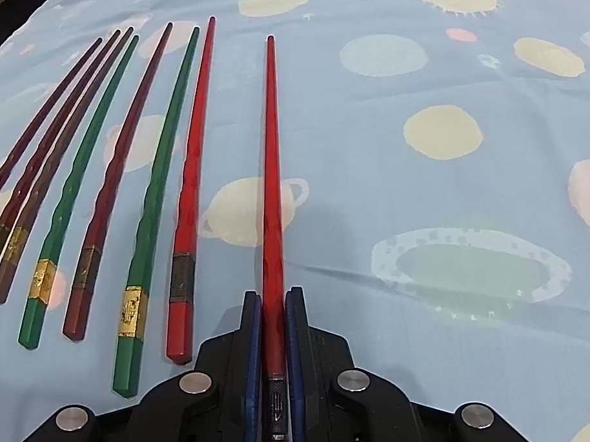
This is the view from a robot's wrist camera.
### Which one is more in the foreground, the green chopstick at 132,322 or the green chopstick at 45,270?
green chopstick at 132,322

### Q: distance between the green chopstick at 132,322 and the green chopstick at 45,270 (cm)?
5.7

